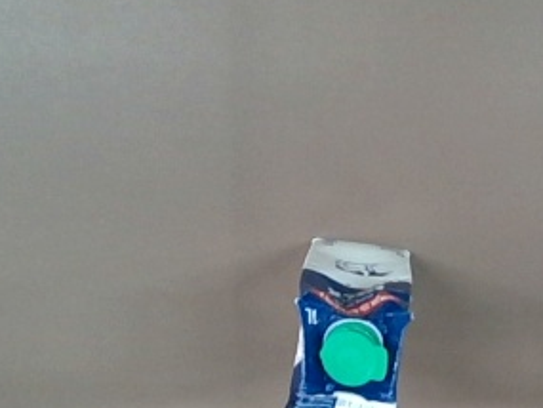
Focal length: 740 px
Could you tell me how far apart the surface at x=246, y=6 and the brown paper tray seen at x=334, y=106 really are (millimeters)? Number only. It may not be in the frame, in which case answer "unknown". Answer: unknown
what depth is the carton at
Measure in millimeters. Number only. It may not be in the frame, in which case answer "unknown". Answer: 375
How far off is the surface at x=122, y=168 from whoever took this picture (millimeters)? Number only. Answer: 579
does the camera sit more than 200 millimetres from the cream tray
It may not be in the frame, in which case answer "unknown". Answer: unknown
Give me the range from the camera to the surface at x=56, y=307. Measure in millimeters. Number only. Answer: 601
